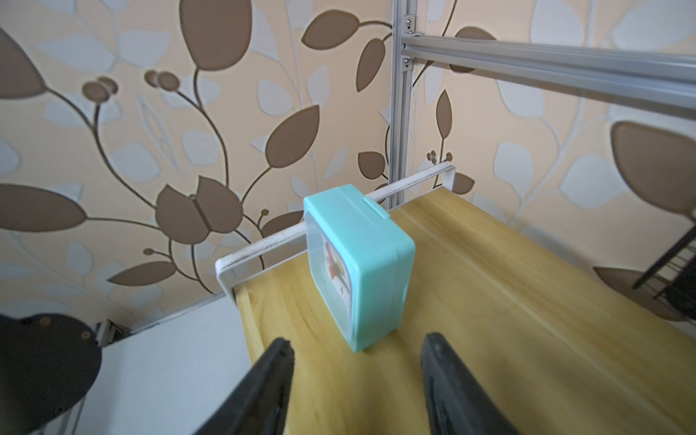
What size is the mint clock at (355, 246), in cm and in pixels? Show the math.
Actual size ~ 7.9 cm
Opposite edges: (327, 190), (397, 327)
Apparent size = sqrt((397 - 327)**2 + (327 - 190)**2) = 154 px
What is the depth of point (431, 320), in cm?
14.0
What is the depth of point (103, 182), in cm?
40.2
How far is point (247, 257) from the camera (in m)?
0.157
